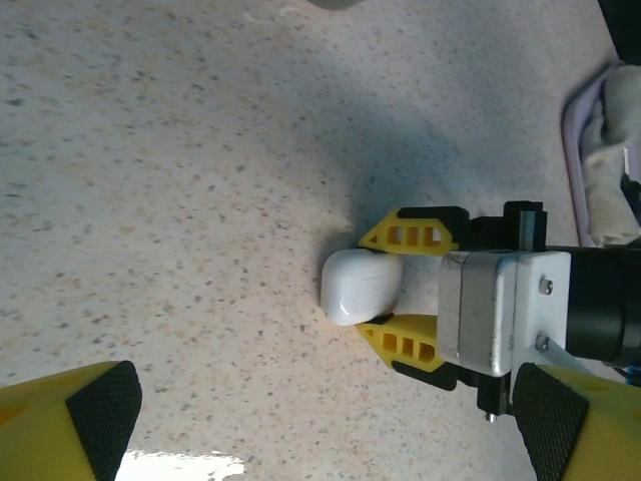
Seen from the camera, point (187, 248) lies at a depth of 7 inches.
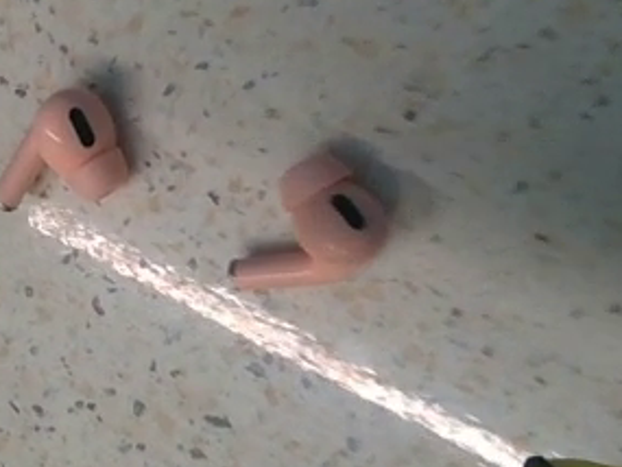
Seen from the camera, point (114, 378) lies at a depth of 7 inches.
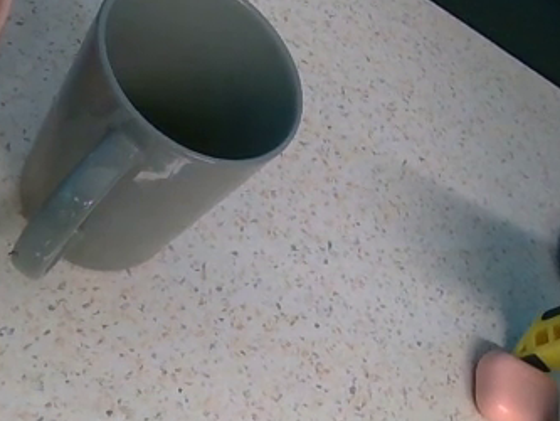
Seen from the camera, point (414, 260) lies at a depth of 17 inches.
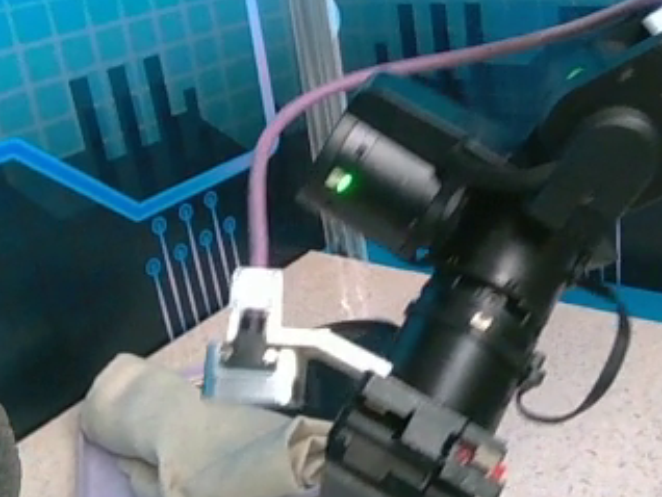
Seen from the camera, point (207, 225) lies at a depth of 36 inches.
